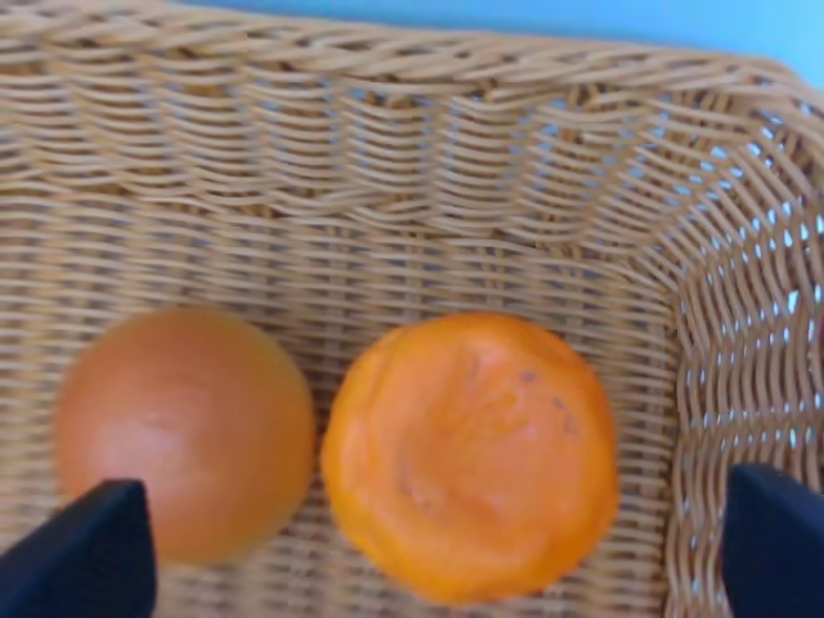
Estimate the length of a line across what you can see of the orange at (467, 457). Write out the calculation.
Physical size ≈ 7.5 cm
Endpoints: (323, 470), (614, 444)
Size in the image = sqrt((614 - 323)^2 + (470 - 444)^2) = 292 px
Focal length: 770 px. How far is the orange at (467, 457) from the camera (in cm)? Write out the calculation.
Depth = focal length * physical size / size in the image = 770 * 7.5 / 292 = 19.8 cm
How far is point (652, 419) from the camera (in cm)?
24.9
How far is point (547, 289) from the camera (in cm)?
25.7
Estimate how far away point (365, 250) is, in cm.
25.9
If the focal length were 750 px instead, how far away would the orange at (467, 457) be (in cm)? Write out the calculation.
Depth = focal length * physical size / size in the image = 750 * 7.5 / 292 = 19.3 cm
